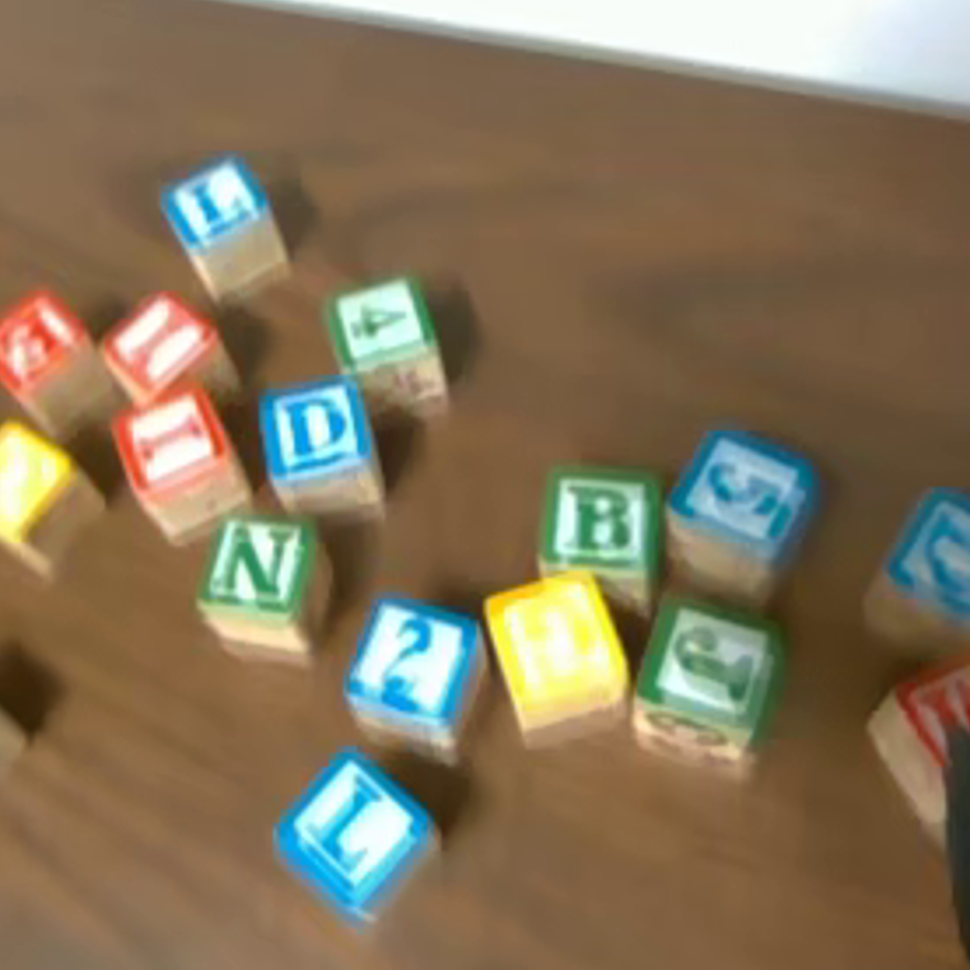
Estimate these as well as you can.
What's the depth of the cube at pixel (414, 674) in this frame?
A: 20.3 cm
B: 65.4 cm
C: 30.0 cm
D: 44.3 cm
=> C
Does the cube at pixel (414, 674) measure wider than 1 cm across?
A: No
B: Yes
=> B
